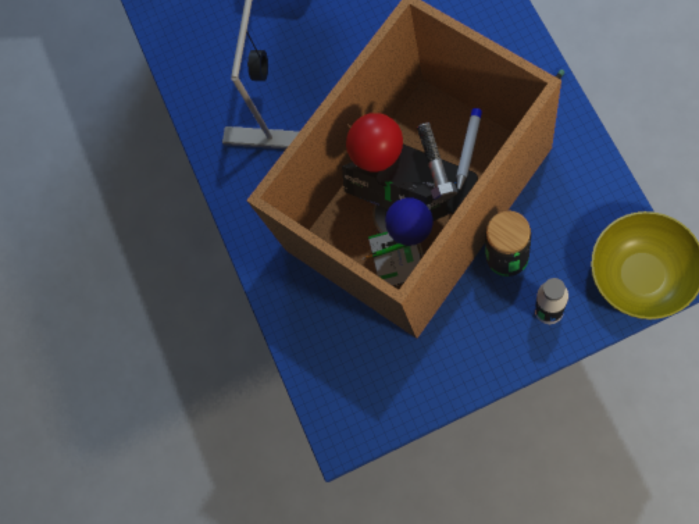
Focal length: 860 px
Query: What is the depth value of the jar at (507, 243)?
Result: Somewhere near 1.20m.
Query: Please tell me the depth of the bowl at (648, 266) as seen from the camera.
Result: About 1.28m.
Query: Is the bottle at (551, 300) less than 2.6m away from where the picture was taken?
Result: Yes
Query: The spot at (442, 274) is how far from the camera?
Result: Close to 1.21m.
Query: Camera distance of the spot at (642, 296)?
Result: Estimated at 1.27m.
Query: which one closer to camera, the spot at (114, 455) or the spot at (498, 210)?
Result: The nearer one is the spot at (498, 210).
